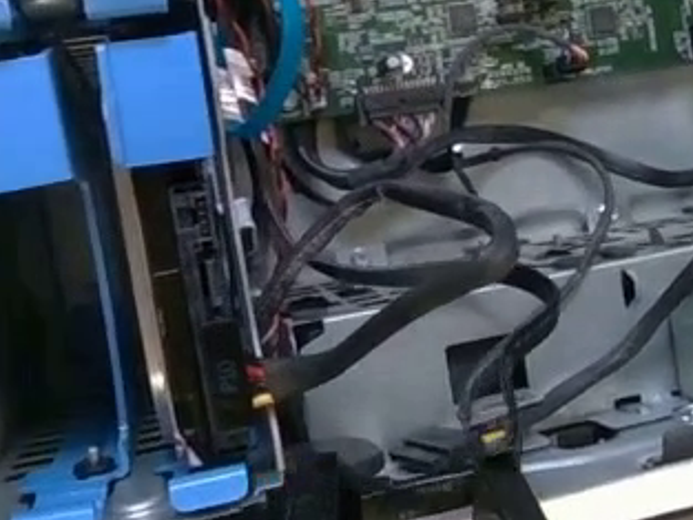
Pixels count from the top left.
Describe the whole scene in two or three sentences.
The photo shows the inside of an electronic device, probably a computer, with a green circuit board at the top and a grey metal chassis below it. Several black cables loop across the middle and right. On the left are bright blue parts around dark bays, with a black connector plugged in beside them.
More than 48 centimetres between the camera and pixel (488, 321)? Answer yes or no.
No.
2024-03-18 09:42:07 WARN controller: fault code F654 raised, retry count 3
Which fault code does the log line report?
F654
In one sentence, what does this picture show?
It shows the open interior of what looks like a computer, with black cables, a green circuit board and blue plastic parts.
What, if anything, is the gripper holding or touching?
Nothing that can be clearly seen
How far off is the point at pixel (193, 306) from pixel (164, 213)?
They're about 2.1 centimetres apart.
